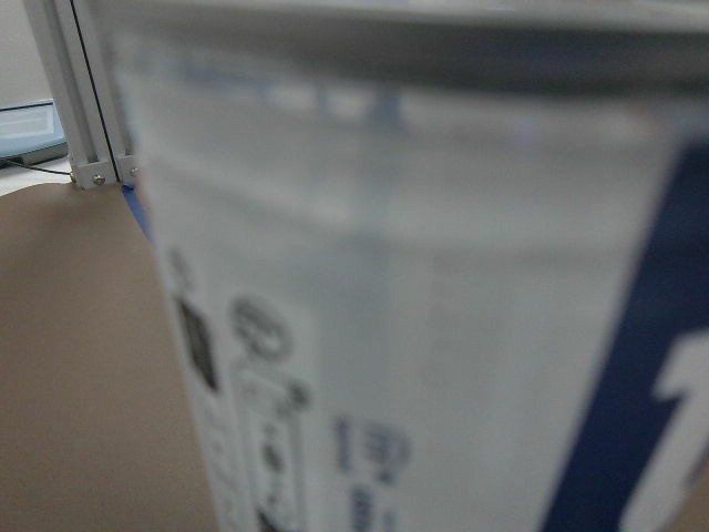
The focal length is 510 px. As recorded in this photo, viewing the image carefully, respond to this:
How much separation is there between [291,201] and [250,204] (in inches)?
0.60

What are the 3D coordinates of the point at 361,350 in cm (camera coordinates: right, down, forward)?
(0.2, 2.3, 14.3)

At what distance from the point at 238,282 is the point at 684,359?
0.580 feet

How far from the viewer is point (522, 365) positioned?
6.23 inches

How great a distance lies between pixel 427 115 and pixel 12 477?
24.5cm

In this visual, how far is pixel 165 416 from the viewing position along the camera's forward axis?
0.27 metres

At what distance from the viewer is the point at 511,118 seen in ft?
0.57

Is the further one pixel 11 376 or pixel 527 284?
pixel 11 376

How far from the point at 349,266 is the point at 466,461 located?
6.8 cm

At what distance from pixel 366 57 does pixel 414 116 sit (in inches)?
1.75

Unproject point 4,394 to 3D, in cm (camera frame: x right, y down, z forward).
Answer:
(-19.0, 6.8, 27.8)

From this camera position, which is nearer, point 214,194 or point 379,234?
point 379,234

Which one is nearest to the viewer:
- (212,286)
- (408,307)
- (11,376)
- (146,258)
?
(408,307)

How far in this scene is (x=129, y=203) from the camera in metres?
0.45

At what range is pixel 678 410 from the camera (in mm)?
205

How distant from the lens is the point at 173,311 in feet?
1.09

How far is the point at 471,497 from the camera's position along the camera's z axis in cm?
15.6

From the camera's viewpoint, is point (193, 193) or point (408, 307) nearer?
point (408, 307)

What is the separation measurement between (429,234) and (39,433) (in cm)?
23.0

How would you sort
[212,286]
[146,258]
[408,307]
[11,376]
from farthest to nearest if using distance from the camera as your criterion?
[146,258] → [11,376] → [212,286] → [408,307]

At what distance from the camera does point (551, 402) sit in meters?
0.17

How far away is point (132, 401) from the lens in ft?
0.90

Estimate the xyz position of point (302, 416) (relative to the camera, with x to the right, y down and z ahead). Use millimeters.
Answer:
(-15, 43, 150)
